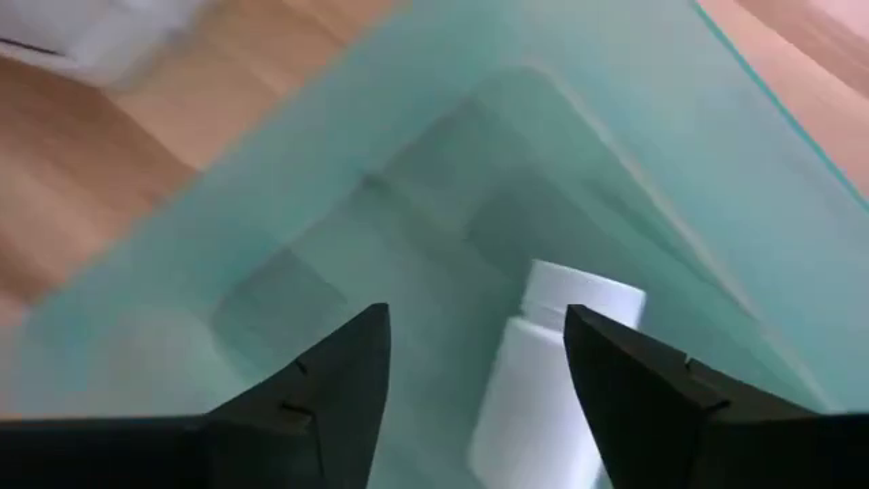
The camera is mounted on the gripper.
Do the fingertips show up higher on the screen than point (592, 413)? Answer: Yes.
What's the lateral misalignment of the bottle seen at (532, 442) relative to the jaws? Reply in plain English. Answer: My estimate is 1.9 centimeters right.
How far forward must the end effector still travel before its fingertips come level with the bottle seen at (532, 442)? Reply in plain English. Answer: The bottle seen at (532, 442) is 1.6 centimeters ahead.
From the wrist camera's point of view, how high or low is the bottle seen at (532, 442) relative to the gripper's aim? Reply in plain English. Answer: Go 5.5 centimeters down.
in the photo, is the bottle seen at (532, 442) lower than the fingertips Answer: Yes.
